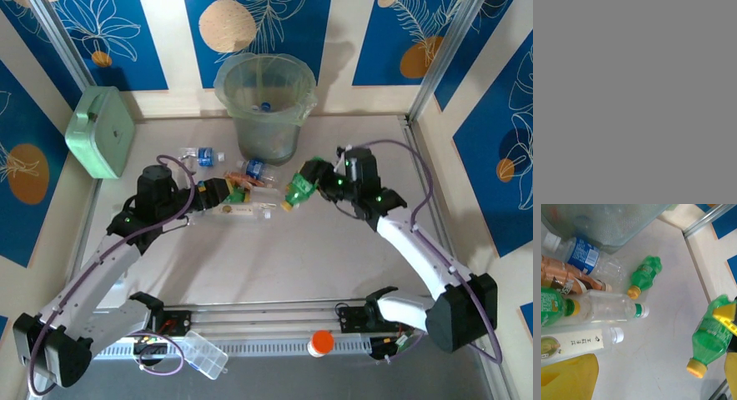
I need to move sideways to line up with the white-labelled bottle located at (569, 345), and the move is 13.1 centimetres left.
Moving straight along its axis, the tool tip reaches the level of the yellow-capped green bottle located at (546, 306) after 11.8 centimetres.
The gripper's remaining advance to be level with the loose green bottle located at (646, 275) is 32.7 centimetres.
